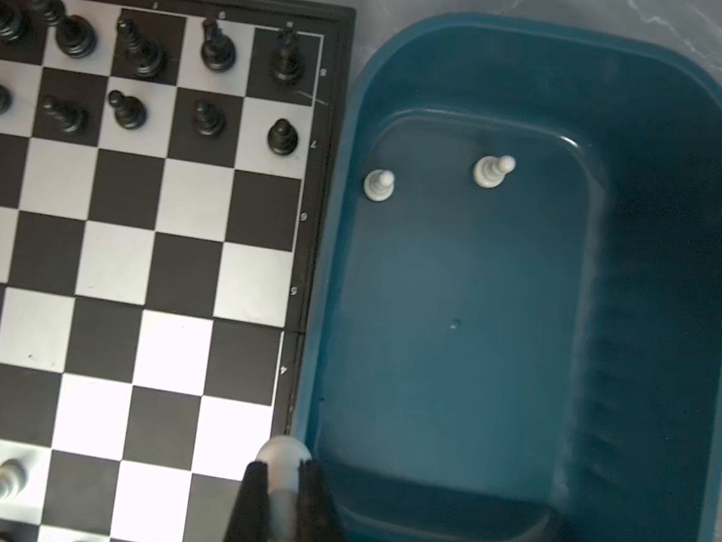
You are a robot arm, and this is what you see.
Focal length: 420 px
Q: the surface at (131, 467) further than 50 centimeters from cam
A: no
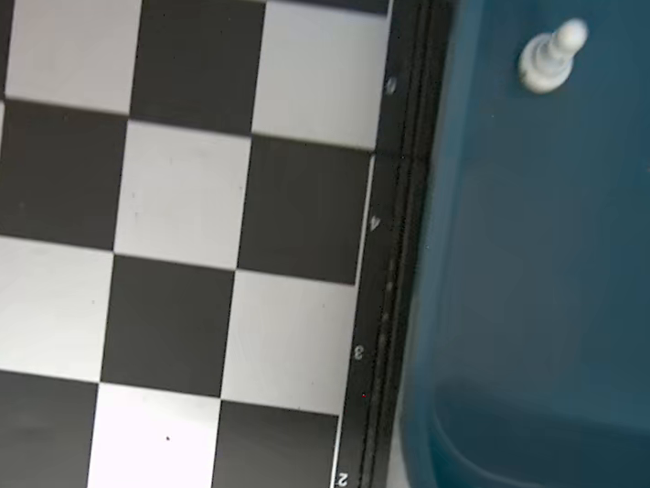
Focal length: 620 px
Q: the surface at (612, 322) further than 9 centimeters from cam
A: yes
